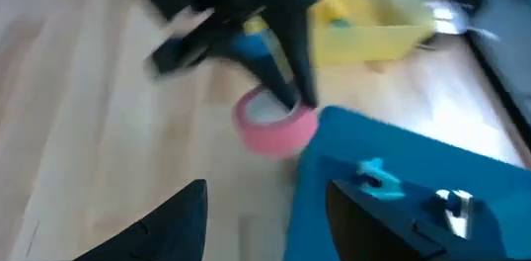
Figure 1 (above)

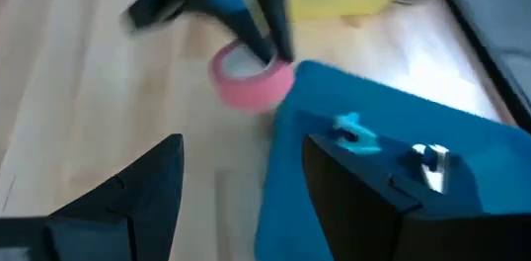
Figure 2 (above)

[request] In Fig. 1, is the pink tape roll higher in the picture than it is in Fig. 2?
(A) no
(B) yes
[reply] (A)
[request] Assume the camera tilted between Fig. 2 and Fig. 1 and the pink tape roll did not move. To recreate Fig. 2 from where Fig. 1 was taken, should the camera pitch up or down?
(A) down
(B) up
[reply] (A)
